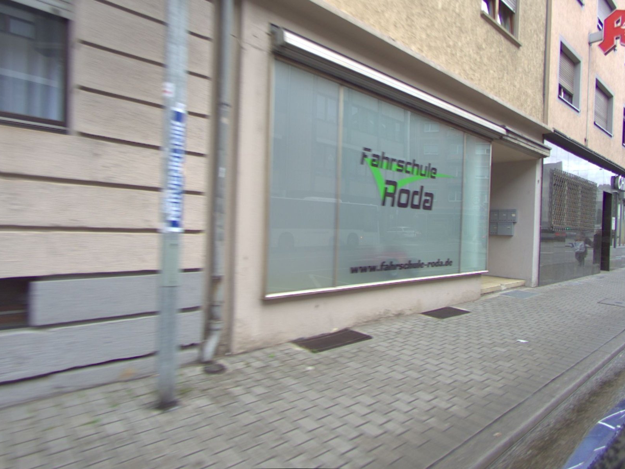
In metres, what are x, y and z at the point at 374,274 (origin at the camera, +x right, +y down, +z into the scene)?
(0.90, 0.56, 5.66)

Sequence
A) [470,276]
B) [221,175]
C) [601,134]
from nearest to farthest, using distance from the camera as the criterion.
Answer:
[221,175] < [470,276] < [601,134]

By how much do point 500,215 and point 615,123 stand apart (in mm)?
8122

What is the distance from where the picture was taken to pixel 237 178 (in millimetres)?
4076

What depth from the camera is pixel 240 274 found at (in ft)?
13.2

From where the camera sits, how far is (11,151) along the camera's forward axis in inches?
107

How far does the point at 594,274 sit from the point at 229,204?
13.1 meters

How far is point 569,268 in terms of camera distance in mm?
11291

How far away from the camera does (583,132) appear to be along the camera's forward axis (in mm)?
11749

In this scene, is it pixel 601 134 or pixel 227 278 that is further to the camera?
pixel 601 134

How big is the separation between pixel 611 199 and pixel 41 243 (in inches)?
706

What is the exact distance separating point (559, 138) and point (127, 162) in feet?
36.2

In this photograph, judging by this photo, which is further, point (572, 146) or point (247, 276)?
point (572, 146)

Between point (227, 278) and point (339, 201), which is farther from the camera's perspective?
point (339, 201)

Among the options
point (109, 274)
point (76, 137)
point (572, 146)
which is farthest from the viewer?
point (572, 146)

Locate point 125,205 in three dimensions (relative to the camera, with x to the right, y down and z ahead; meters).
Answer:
(-1.60, -0.24, 3.26)

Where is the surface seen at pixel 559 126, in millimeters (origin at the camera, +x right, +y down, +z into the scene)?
(6521, -2765, 10470)

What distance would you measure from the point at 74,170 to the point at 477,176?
6973mm

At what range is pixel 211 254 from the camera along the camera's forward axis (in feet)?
13.0

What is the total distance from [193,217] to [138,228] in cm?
56

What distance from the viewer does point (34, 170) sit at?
111 inches

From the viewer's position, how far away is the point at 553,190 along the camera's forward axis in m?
10.1

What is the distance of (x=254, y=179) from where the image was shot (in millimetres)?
4137
